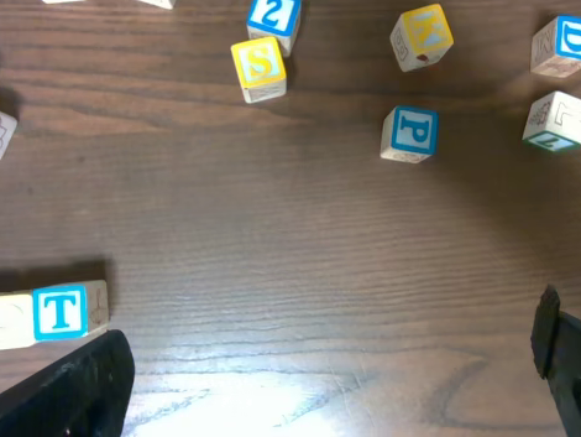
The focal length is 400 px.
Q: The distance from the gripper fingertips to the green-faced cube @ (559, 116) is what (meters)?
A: It measures 0.263 meters.
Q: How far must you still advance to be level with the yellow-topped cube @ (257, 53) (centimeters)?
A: 20.3 centimeters forward.
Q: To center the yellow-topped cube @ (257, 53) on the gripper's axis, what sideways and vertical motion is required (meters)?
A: Move 0.045 meters to the left and 0.057 meters up.
